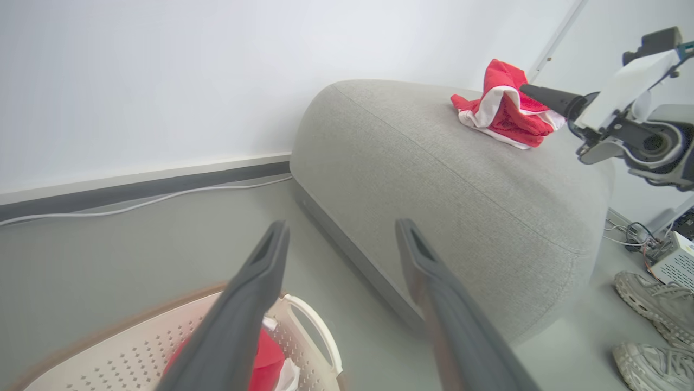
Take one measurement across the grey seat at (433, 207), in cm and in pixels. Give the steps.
Physical size ≈ 53.3 cm
Edges: (300, 185), (602, 235)
Apparent size = √((602 - 300)² + (235 - 185)²) = 306 px
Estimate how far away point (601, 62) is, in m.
1.138
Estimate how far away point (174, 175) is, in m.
0.598
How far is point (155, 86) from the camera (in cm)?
46.8
